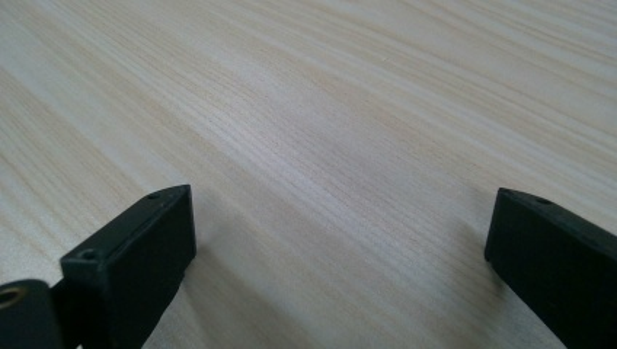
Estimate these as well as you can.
Could you estimate how far point (476, 217) is from the camera (millimeters)? -> 106 mm
Could you estimate how far point (275, 22) is from the camera (millimeters)? -> 149 mm
Could you estimate how far point (537, 67) is from the camera (millimeters)? -> 137 mm
